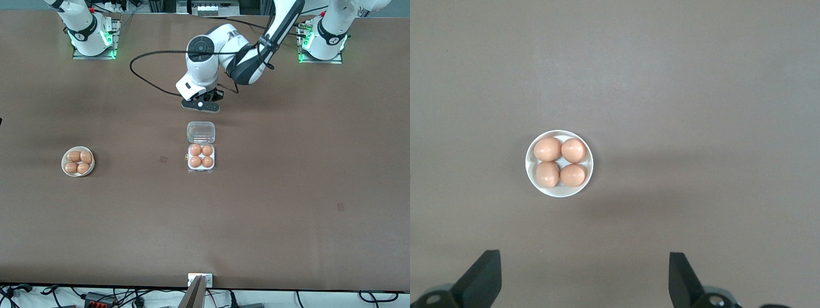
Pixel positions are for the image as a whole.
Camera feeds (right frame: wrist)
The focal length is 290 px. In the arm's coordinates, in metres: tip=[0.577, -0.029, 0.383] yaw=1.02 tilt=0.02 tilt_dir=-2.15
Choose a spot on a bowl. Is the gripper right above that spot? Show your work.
Bowl: pixel (558, 163)
Going straight down, the gripper lands at: (603, 162)
Error right in the picture ≈ -0.081 m
Error up in the picture ≈ 0.001 m
Picture right, in the arm's axes = (cos(yaw), sin(yaw)) = (cos(1.02), sin(1.02)) = (0.523, 0.852)
Picture up, in the arm's axes = (-sin(yaw), cos(yaw)) = (-0.852, 0.523)
Move = error right · picture right + error up · picture up = -0.081 · (0.523, 0.852) + 0.001 · (-0.852, 0.523) = (-0.043, -0.068) m
Target = tip + move = (0.577, -0.029) + (-0.043, -0.068) = (0.534, -0.097) m
Distance to move = √((-0.043)² + (-0.068)²) = 0.080 m
Lined up (within 0.02 m)? 0.080 ≥ 0.02, so no
